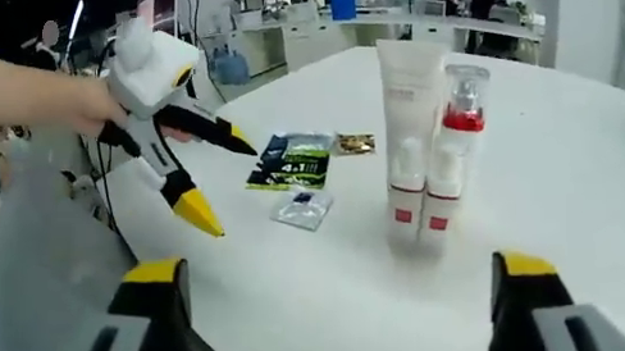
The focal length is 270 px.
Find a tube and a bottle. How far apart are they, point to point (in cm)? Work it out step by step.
Tube: pixel (411, 64), depth ≈ 21.4 cm
Bottle: pixel (406, 182), depth ≈ 20.4 cm
Offset in the image plane ≈ 9.7 cm
Depth offset = 21.4 − 20.4 = 1.0 cm
Total distance = √(offset in the image plane² + depth offset²) = √(9.7² + 1.0²) = 9.8 cm
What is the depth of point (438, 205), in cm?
20.0
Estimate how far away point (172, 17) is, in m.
0.524
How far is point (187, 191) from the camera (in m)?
0.188
